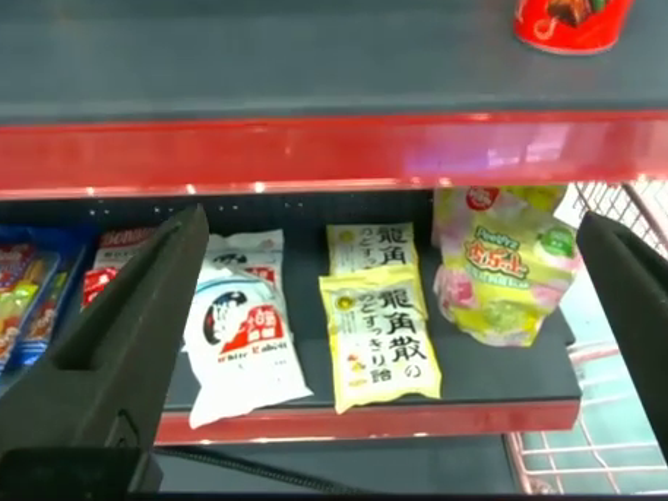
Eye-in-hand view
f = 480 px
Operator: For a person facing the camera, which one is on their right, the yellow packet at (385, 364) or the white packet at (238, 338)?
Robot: The white packet.
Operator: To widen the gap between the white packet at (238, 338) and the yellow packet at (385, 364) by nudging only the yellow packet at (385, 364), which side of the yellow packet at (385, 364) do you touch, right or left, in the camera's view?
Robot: Left.
